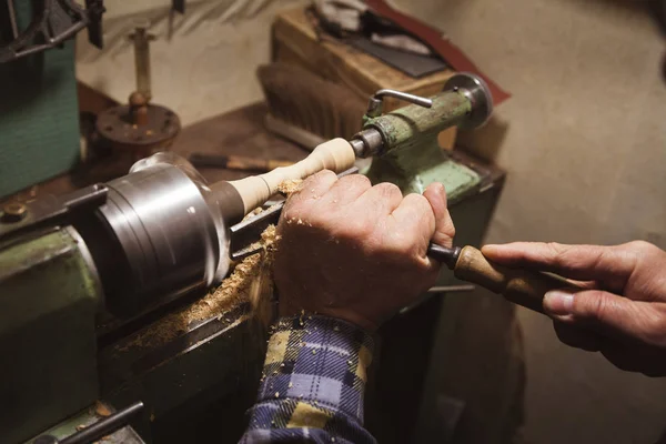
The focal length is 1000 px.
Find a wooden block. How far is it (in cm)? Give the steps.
Position in the image: (349, 66)
Edge pixels: (273, 28), (455, 130)
Apparent size = √((455 - 273)² + (130 - 28)²) = 209 px
Physical size ≈ 31.3 cm
Distance = focal length × physical size / apparent size = 1000 × 31.3 / 209 = 149.8 cm
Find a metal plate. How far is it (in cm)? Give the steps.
Position in the image: (139, 133)
Edge pixels: (97, 127), (179, 128)
Apparent size = √((179 - 97)² + (128 - 127)²) = 82 px
Physical size ≈ 10.7 cm
Distance = focal length × physical size / apparent size = 1000 × 10.7 / 82 = 130.5 cm
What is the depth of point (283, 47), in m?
1.596
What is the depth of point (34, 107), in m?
1.227
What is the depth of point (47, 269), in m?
0.891
